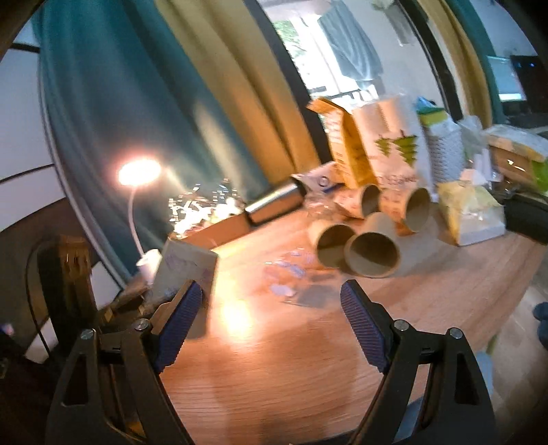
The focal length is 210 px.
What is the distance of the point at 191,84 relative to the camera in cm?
43.9

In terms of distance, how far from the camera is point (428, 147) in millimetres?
307

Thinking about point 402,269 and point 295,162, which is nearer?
point 402,269

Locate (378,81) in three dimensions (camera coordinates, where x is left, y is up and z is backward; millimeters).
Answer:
(-789, 1054, -1133)

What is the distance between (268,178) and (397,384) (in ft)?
1.959

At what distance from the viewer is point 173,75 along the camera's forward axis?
442 millimetres

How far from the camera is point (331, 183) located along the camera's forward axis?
23.46 inches

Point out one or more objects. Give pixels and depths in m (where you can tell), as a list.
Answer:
- clear printed cup (291,274)
- steel flask (274,205): 0.575 m

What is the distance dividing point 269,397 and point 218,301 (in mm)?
219

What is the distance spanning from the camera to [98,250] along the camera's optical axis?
0.529m

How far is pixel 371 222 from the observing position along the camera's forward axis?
0.870 ft

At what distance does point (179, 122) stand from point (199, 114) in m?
0.119

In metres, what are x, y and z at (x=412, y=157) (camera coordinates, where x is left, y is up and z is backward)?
(-0.265, 0.125, -0.315)

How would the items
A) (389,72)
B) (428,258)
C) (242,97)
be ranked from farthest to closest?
(389,72) → (242,97) → (428,258)

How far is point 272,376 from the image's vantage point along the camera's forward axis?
190 millimetres

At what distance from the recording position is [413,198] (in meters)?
0.280

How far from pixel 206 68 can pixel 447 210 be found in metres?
0.615

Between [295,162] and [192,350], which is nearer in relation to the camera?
[192,350]
